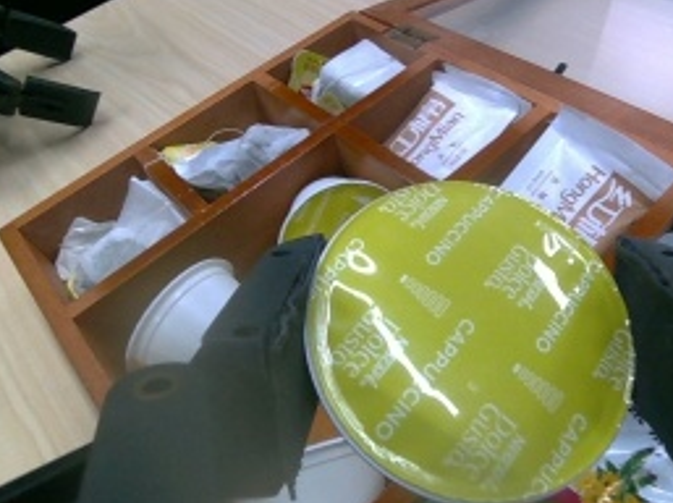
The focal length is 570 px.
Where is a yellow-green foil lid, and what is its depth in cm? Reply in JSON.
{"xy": [470, 344], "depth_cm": 8.5}
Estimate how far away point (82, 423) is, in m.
0.227
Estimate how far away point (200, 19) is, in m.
0.425
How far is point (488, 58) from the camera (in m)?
0.259
